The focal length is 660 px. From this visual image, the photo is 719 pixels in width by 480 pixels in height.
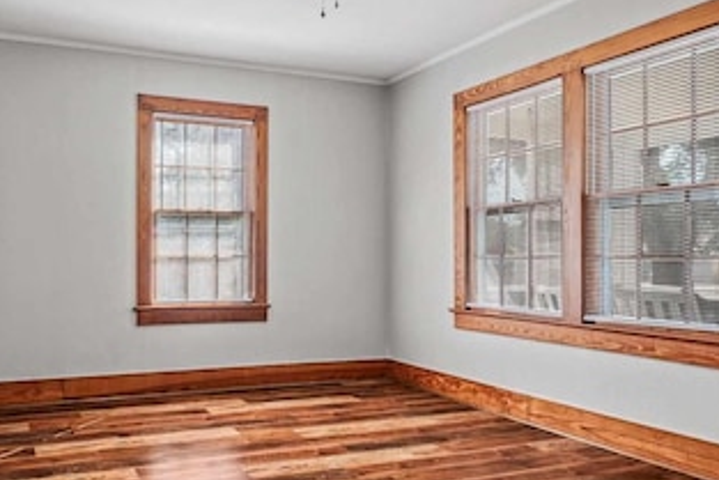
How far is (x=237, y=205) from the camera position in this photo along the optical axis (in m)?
5.36

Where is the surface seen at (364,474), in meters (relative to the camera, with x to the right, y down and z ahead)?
(0.00, 1.15, 3.32)

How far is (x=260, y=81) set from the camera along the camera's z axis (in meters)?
5.42

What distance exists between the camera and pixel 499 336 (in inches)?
191

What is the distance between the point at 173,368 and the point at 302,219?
163 centimetres

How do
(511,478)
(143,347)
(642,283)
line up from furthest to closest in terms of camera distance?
(143,347)
(642,283)
(511,478)

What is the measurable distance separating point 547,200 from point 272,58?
7.48 ft

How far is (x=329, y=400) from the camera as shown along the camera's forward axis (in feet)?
16.1

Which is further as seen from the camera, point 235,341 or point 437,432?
point 235,341

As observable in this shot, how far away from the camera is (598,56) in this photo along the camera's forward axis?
4.23 meters

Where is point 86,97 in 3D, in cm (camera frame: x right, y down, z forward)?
(-202, -106, 463)

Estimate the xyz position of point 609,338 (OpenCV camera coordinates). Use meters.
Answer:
(1.35, 0.56, 4.12)

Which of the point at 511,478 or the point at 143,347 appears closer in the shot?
the point at 511,478

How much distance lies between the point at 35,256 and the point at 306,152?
2365 mm

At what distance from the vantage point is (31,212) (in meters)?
4.40

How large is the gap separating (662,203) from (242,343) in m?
3.00

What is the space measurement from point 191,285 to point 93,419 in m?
1.40

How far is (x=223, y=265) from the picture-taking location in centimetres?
527

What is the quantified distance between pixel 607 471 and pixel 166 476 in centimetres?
220

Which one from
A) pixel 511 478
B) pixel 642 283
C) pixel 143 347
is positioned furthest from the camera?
pixel 143 347

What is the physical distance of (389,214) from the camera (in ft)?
19.7

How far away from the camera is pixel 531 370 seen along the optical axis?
4.60 m

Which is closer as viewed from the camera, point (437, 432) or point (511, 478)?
point (511, 478)
